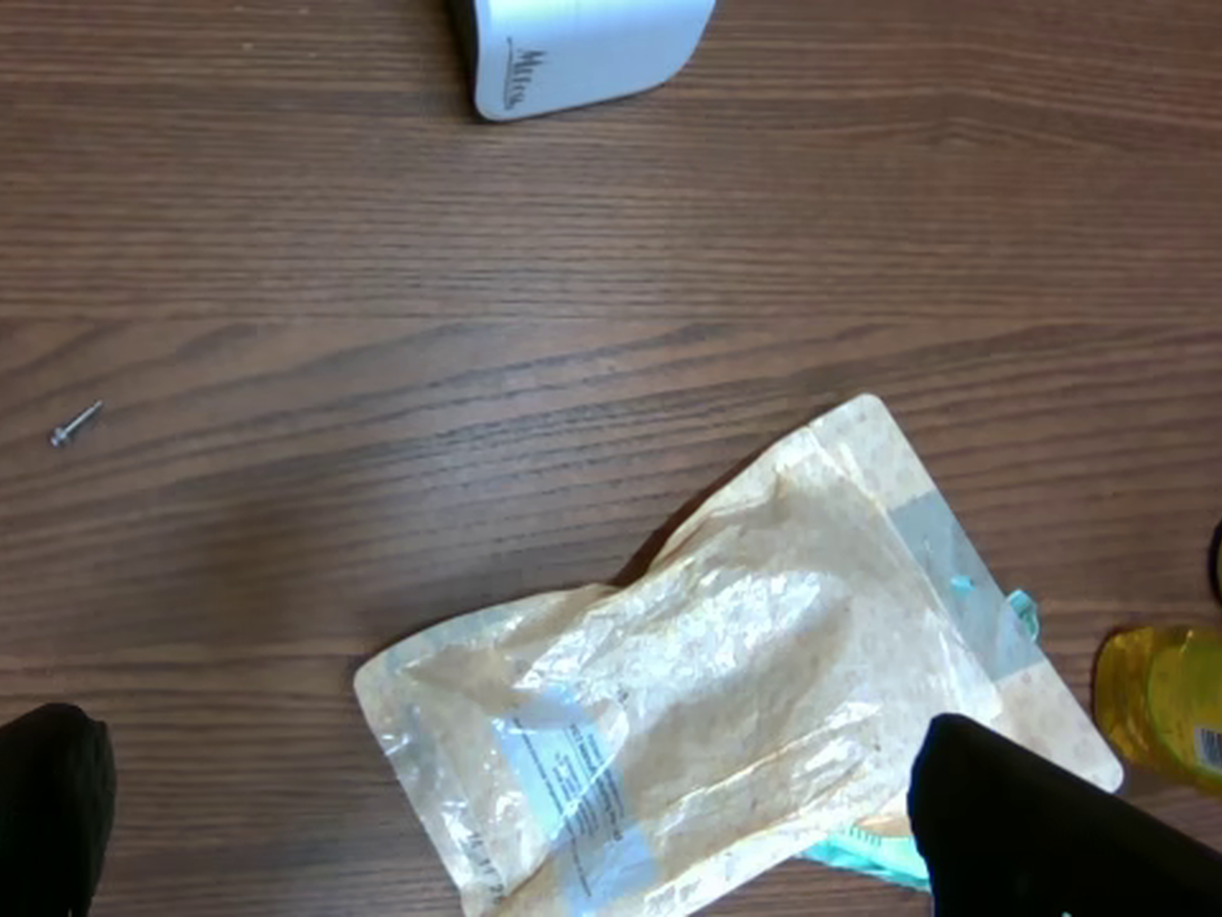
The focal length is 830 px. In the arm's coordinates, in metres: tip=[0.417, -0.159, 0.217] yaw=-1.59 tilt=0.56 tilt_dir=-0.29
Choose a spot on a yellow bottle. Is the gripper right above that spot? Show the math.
Yellow bottle: at (1205, 696)
Going straight down, the gripper lands at: (405, 594)
Gap right in the image ≈ 0.297 m
Gap up in the image ≈ -0.036 m
Image right, in the arm's axes = (cos(yaw), sin(yaw)) = (cos(-1.59), sin(-1.59)) = (-0.019, -1.000)
Image up, in the arm's axes = (-sin(yaw), cos(yaw)) = (1.000, -0.019)
Move = gap right × image right + gap up × image up = 0.297 × (-0.019, -1.000) + (-0.036) × (1.000, -0.019) = (-0.042, -0.296) m
Target = tip + move = (0.417, -0.159) + (-0.042, -0.296) = (0.375, -0.455) m
Length of the move = √((-0.042)² + (-0.296)²) = 0.299 m
Lined up (within 0.02 m)? 0.299 ≥ 0.02, so no
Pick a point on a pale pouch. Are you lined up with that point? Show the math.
Pale pouch: at (640, 734)
Going straight down, the gripper lands at: (405, 594)
Gap right in the image ≈ 0.082 m
Gap up in the image ≈ -0.047 m
Image right, in the arm's axes = (cos(yaw), sin(yaw)) = (cos(-1.59), sin(-1.59)) = (-0.019, -1.000)
Image up, in the arm's axes = (-sin(yaw), cos(yaw)) = (1.000, -0.019)
Move = gap right × image right + gap up × image up = 0.082 × (-0.019, -1.000) + (-0.047) × (1.000, -0.019) = (-0.049, -0.081) m
Target = tip + move = (0.417, -0.159) + (-0.049, -0.081) = (0.368, -0.240) m
Length of the move = √((-0.049)² + (-0.081)²) = 0.095 m
Lined up (within 0.02 m)? 0.095 ≥ 0.02, so no
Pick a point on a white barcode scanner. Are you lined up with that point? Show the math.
White barcode scanner: at (561, 52)
Going straight down, the gripper lands at: (405, 594)
Gap right in the image ≈ 0.049 m
Gap up in the image ≈ 0.193 m
Image right, in the arm's axes = (cos(yaw), sin(yaw)) = (cos(-1.59), sin(-1.59)) = (-0.019, -1.000)
Image up, in the arm's axes = (-sin(yaw), cos(yaw)) = (1.000, -0.019)
Move = gap right × image right + gap up × image up = 0.049 × (-0.019, -1.000) + 0.193 × (1.000, -0.019) = (0.192, -0.053) m
Target = tip + move = (0.417, -0.159) + (0.192, -0.053) = (0.609, -0.212) m
Length of the move = √(0.192² + (-0.053)²) = 0.199 m
Lined up (within 0.02 m)? 0.199 ≥ 0.02, so no
